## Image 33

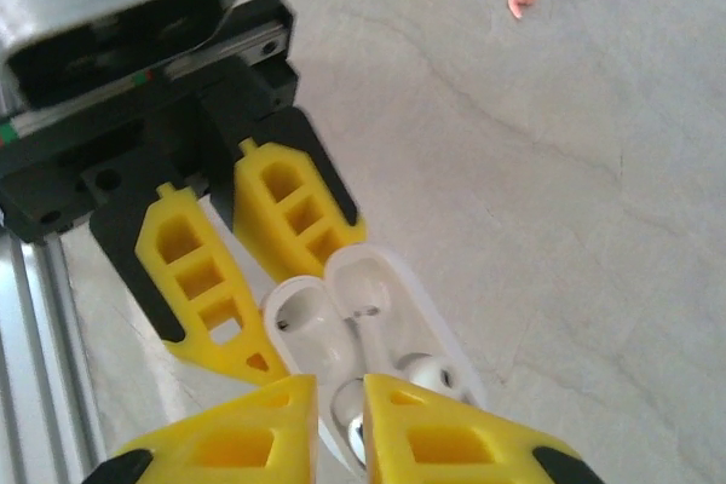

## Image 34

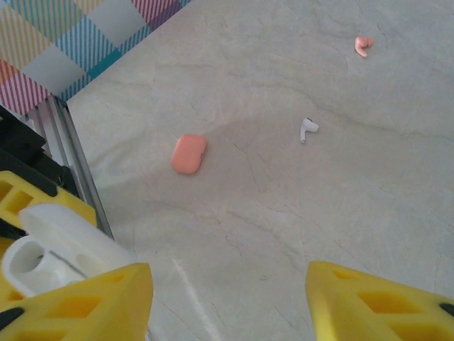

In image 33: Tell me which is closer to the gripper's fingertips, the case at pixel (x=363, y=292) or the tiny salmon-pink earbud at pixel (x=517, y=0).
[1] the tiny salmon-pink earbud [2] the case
[2]
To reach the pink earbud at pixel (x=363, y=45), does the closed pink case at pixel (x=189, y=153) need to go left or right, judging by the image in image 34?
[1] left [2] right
[2]
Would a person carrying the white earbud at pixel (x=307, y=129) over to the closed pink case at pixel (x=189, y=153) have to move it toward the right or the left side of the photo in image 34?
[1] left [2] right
[1]
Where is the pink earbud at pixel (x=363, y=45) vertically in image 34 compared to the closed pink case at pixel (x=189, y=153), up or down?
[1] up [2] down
[1]
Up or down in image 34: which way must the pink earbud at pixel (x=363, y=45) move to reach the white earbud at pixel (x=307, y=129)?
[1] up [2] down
[2]
